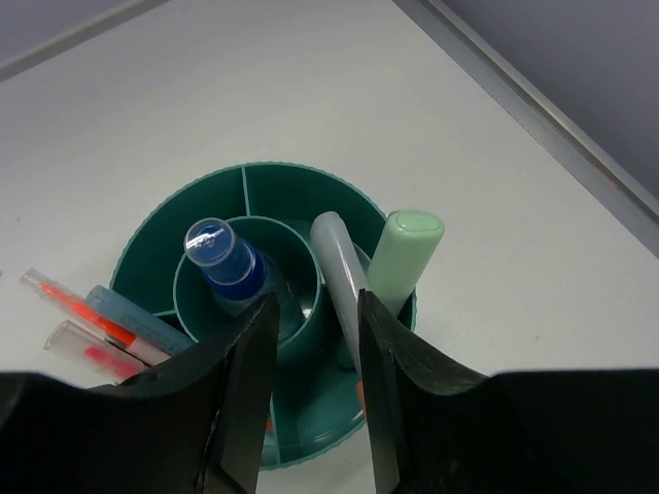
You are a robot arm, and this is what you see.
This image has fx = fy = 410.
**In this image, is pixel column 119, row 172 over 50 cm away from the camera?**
no

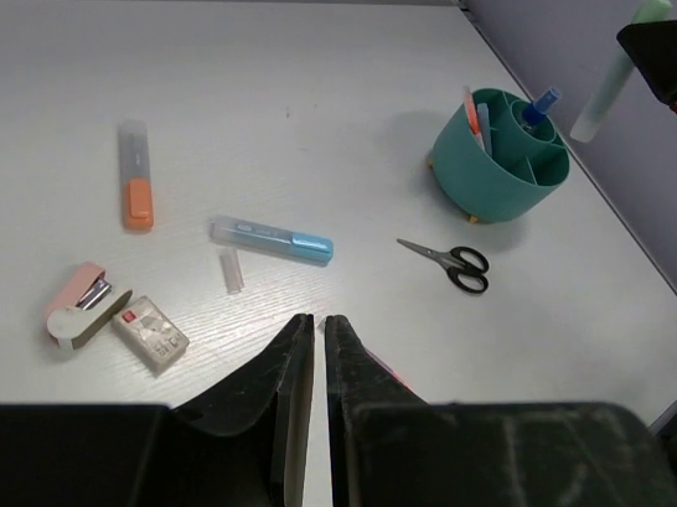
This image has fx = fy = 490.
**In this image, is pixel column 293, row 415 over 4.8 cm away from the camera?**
yes

